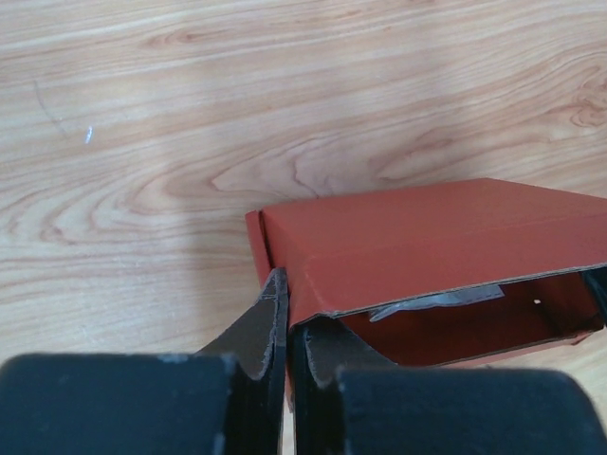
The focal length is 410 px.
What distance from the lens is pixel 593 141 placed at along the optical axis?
9.58 inches

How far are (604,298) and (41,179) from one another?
0.758 ft

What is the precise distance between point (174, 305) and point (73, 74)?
0.112 m

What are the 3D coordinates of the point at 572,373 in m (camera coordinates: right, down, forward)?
(0.161, 0.087, 0.246)

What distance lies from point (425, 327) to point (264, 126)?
0.405 ft

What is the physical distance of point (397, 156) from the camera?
21.4cm

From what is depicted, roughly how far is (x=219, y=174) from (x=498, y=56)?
165mm

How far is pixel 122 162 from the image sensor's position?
0.183 m

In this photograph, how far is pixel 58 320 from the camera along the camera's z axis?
0.584 feet

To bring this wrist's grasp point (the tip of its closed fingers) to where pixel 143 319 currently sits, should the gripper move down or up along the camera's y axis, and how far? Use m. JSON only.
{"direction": "down", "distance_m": 0.024}

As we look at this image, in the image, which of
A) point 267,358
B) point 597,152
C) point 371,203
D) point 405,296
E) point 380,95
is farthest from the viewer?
point 597,152

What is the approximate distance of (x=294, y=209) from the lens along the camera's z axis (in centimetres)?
18.1

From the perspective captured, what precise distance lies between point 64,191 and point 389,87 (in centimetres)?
16.3

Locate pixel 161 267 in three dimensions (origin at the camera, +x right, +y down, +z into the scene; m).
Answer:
(-0.066, 0.019, 0.188)

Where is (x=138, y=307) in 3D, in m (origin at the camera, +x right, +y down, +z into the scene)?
(-0.076, 0.037, 0.186)

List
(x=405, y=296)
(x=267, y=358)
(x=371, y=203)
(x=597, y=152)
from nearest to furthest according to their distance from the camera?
(x=267, y=358)
(x=405, y=296)
(x=371, y=203)
(x=597, y=152)

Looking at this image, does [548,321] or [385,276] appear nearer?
[385,276]

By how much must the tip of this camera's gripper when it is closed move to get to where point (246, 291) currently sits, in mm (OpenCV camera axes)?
(-23, 12, 49)

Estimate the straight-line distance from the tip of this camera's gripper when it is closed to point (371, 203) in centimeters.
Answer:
5.3

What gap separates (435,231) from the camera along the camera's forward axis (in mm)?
124

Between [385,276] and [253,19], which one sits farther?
[253,19]

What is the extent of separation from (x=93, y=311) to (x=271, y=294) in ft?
0.355

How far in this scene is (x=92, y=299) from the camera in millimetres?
181

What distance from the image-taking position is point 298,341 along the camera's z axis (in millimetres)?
86

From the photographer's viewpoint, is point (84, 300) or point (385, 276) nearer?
point (385, 276)

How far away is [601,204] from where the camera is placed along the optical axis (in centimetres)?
14.5

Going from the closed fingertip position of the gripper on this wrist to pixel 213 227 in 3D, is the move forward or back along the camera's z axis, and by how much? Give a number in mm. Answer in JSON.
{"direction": "forward", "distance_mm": 44}
